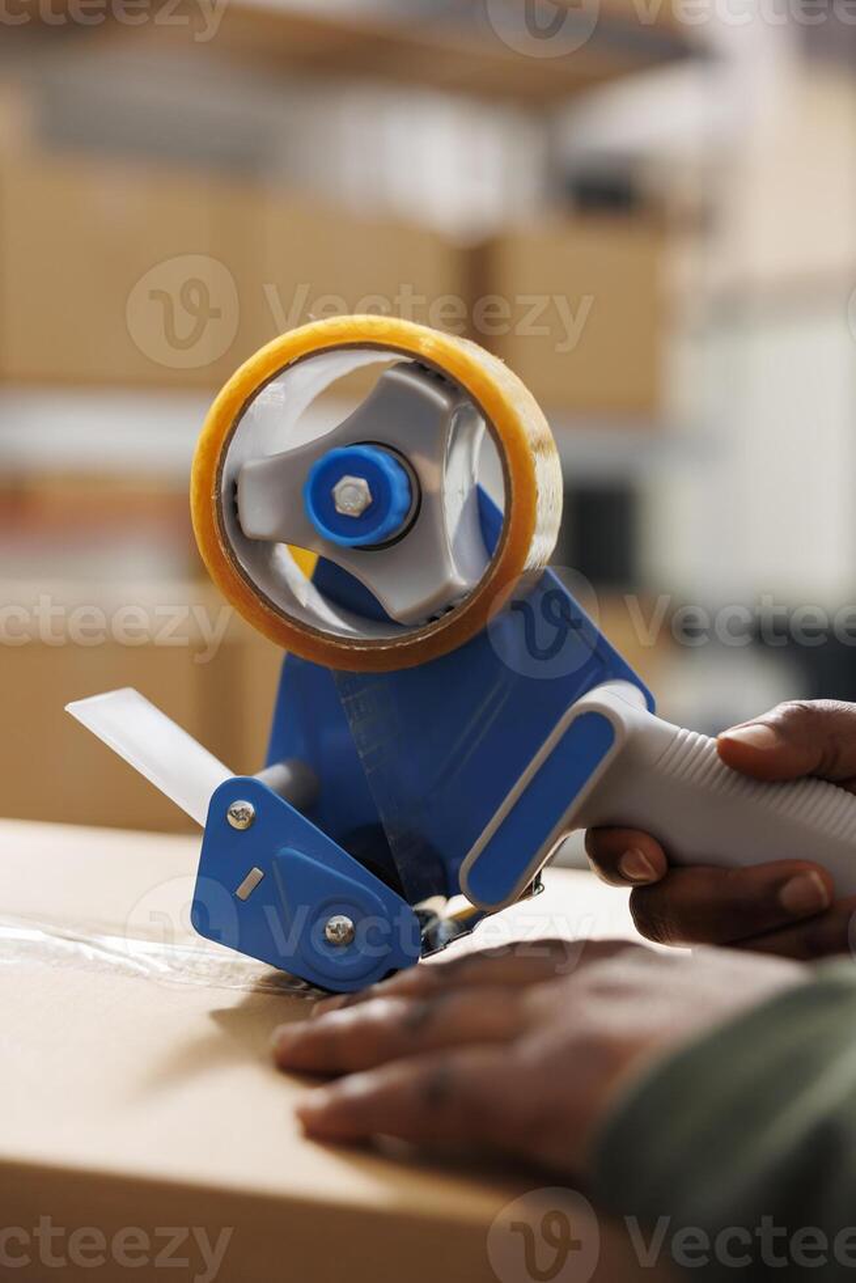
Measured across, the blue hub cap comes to 2.8 centimeters.
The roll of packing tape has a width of 9.3 centimeters.
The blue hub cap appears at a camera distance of 54.7 centimeters.
